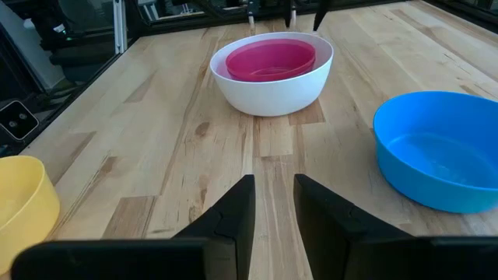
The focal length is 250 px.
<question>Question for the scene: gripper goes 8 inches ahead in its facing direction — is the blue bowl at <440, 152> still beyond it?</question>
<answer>no</answer>
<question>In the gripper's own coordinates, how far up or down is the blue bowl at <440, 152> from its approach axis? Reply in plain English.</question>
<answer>For the arm to point straight at the blue bowl at <440, 152>, its up/down shift in the tool frame is 1.6 inches down.</answer>
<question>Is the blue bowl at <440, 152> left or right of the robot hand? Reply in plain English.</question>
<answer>Aligning the TCP with the blue bowl at <440, 152> requires a shift to the right.</answer>
